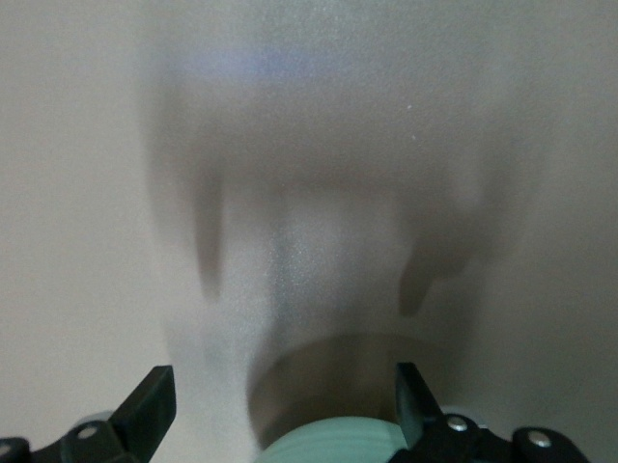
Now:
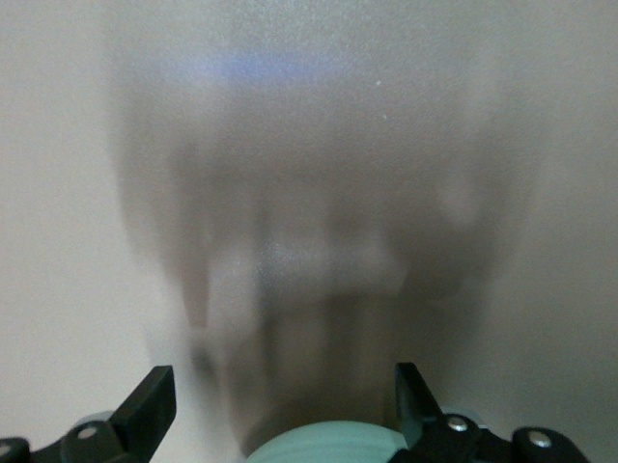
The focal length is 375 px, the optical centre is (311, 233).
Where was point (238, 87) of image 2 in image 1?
[262, 84]
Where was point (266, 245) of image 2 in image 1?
[284, 236]
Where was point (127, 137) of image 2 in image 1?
[158, 130]
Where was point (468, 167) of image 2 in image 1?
[478, 163]
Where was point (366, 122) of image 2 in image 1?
[381, 118]
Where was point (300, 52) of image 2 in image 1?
[322, 53]
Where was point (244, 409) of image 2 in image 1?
[255, 403]
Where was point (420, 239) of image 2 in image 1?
[431, 233]
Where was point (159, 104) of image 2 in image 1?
[189, 99]
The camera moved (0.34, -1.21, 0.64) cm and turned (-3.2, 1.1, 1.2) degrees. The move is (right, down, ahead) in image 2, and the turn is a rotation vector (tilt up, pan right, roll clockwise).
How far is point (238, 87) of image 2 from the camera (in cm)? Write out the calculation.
Same point in image 1: (262, 84)
Lens distortion: small
With the camera's turn undone = (262, 84) rotated by (3.2, -1.1, -1.2) degrees = (250, 60)
Parallax in y = 60 − 87 = -27 px
Pixels from centre = 60 − 233 = -173 px
Depth = (focal length × move down − pixels from centre × move ahead) / parallax = (375 × (-1.21) − (-173) × 0.64) / (-27) = (-453.75 − (-110.72)) / (-27) = -343.03 / (-27) = 12.7 cm
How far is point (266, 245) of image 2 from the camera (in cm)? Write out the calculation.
Same point in image 1: (284, 236)
Lens distortion: small
With the camera's turn undone = (284, 236) rotated by (3.2, -1.1, -1.2) degrees = (277, 216)
Parallax in y = 216 − 245 = -29 px
Pixels from centre = 216 − 233 = -17 px
Depth = (focal length × move down − pixels from centre × move ahead) / parallax = (375 × (-1.21) − (-17) × 0.64) / (-29) = (-453.75 − (-10.88)) / (-29) = -442.87 / (-29) = 15.3 cm
